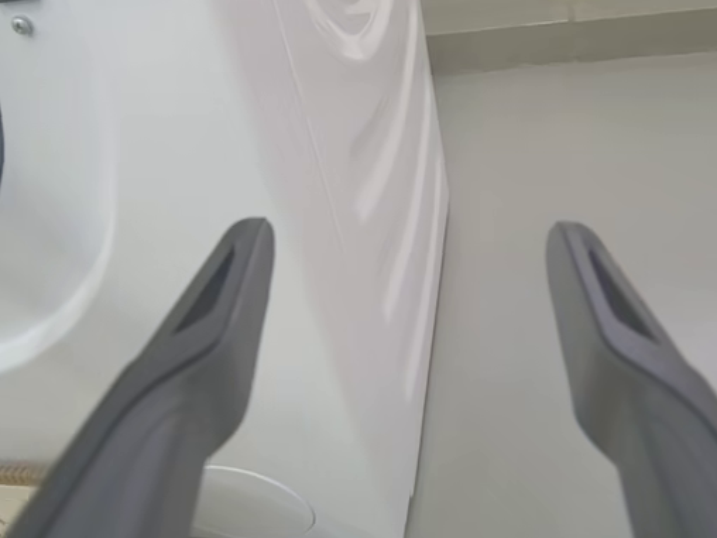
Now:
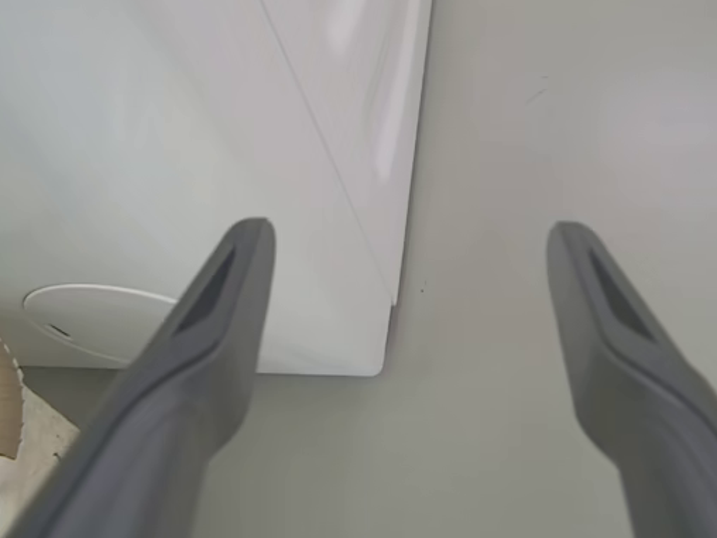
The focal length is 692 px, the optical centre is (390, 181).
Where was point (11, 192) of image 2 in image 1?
hidden
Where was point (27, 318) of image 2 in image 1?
hidden
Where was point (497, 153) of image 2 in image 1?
[488, 384]
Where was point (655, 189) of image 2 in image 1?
hidden
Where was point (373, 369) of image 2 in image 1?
out of view
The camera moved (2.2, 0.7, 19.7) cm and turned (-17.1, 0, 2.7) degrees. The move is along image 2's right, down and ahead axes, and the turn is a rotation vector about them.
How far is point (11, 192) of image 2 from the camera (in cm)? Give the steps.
In image 1: hidden, so can't triangulate
Estimated depth: about 24.4 cm
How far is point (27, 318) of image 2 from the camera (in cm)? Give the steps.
In image 1: hidden, so can't triangulate
Estimated depth: about 33.6 cm
